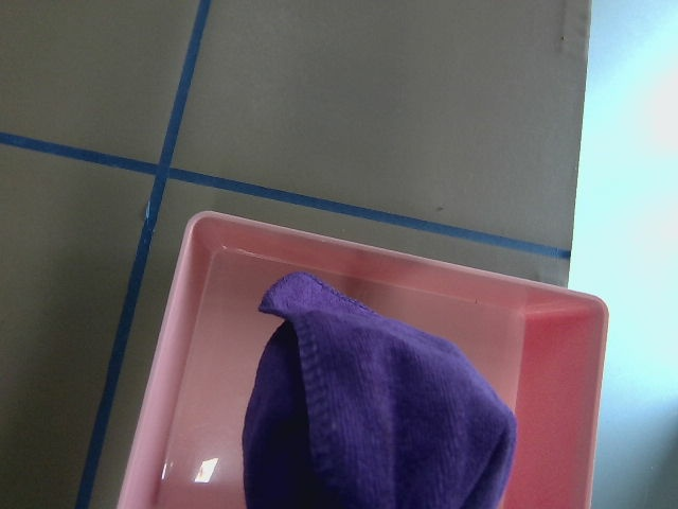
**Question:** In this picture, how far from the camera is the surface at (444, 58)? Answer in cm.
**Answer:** Maybe 50.5 centimeters.

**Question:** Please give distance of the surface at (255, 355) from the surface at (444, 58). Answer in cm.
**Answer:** ~35.0 centimeters

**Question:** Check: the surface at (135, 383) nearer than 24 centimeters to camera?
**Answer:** No.

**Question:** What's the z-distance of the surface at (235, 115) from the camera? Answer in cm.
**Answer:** It's about 45.9 centimeters away.

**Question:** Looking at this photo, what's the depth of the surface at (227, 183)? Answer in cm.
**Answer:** I'd say 44.9 centimeters.

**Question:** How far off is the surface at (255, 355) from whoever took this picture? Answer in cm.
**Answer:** 42.9 centimeters, roughly.

